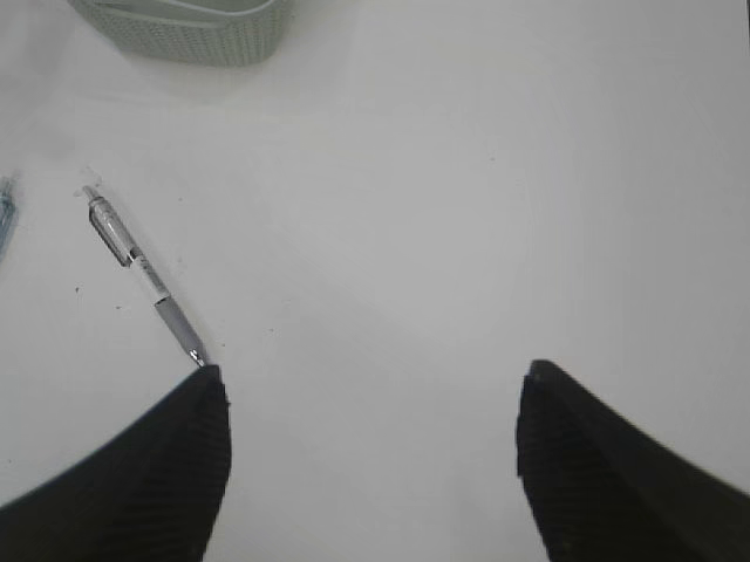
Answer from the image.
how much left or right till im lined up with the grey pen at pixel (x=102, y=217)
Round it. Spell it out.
eighteen centimetres to the left
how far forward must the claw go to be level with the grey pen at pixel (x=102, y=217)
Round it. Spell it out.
twenty-seven centimetres
